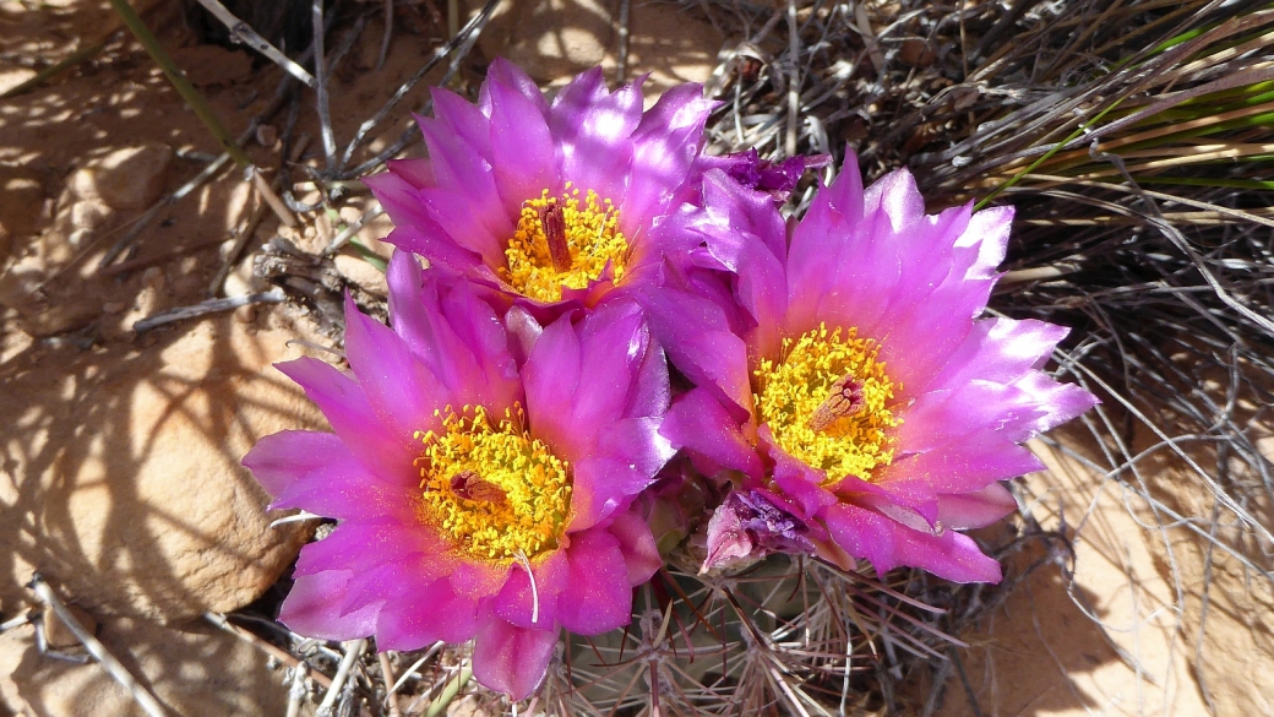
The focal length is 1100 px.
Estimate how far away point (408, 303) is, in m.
0.12
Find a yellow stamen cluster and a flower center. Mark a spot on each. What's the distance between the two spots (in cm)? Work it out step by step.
Yellow stamen cluster: pixel (814, 390), depth ≈ 14.2 cm
Flower center: pixel (493, 487), depth ≈ 12.4 cm
Offset across the image ≈ 4.0 cm
Depth offset = 14.2 − 12.4 = 1.8 cm
Straight-line distance = √(offset across the image² + depth offset²) = √(4.0² + 1.8²) = 4.4 cm
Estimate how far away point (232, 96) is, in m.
0.21
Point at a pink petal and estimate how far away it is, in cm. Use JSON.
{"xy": [962, 465], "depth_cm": 12.0}
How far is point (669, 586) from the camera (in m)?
0.14
